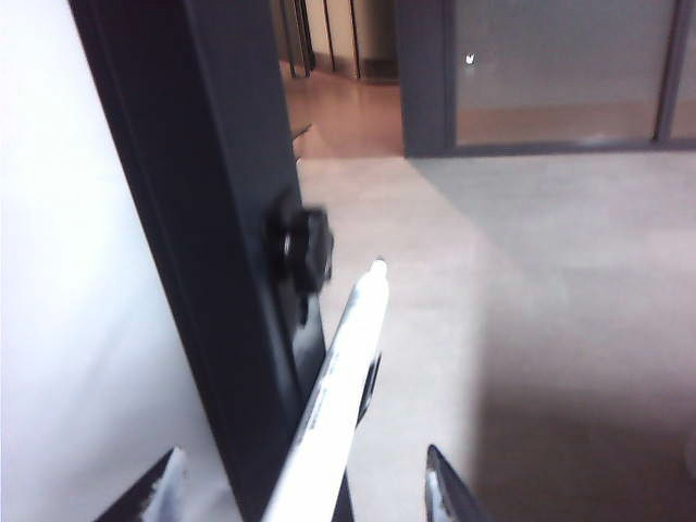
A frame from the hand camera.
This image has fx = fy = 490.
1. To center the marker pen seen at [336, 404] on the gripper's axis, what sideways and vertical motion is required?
Right by 0.1 inches, then down by 1.1 inches.
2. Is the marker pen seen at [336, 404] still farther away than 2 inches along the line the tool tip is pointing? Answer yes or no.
No.
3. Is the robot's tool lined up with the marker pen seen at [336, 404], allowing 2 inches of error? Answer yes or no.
Yes.
